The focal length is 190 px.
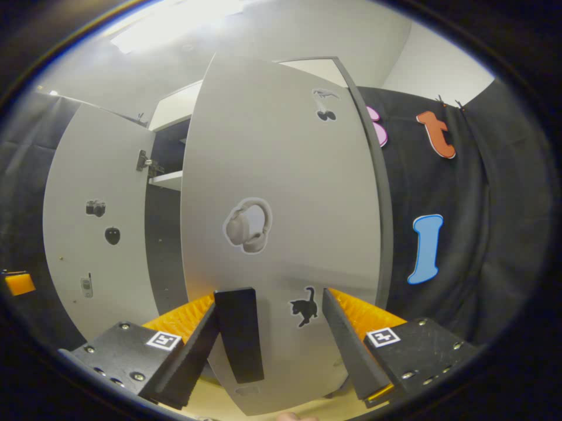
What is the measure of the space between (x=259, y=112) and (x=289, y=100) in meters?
0.054

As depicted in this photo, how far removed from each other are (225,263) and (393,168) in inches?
27.08

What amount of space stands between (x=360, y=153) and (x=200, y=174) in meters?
0.210

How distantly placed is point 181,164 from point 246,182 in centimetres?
48.3

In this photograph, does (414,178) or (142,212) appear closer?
(142,212)

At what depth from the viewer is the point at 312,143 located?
19.4cm

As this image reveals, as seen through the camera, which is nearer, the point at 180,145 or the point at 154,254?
the point at 154,254

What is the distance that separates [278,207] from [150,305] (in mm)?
463

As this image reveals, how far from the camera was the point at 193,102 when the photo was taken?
14.38 inches

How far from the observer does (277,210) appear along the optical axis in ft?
0.535

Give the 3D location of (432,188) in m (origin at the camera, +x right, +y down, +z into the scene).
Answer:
(0.594, -0.101, 0.556)

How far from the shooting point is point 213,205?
140 mm

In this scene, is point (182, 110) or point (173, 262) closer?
point (182, 110)

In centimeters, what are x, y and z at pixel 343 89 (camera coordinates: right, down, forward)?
(12.0, -25.6, 26.6)

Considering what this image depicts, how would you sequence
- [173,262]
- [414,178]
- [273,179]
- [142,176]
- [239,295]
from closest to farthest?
1. [239,295]
2. [273,179]
3. [142,176]
4. [173,262]
5. [414,178]

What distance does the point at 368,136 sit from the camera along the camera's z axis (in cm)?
25.8

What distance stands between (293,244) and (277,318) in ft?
0.273

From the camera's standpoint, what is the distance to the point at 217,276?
0.437 feet

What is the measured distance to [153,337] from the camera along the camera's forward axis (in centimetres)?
5.7

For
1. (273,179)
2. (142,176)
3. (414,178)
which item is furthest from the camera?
(414,178)

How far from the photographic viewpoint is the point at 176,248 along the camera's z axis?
48.8 cm

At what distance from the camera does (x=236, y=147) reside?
15.4cm

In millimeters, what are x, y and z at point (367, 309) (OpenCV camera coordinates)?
(61, 77, 104)
